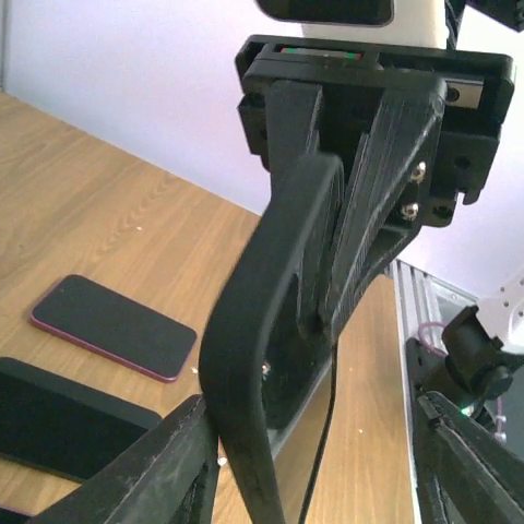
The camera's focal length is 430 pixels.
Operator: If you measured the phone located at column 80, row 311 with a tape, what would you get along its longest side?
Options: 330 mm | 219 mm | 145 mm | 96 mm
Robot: 145 mm
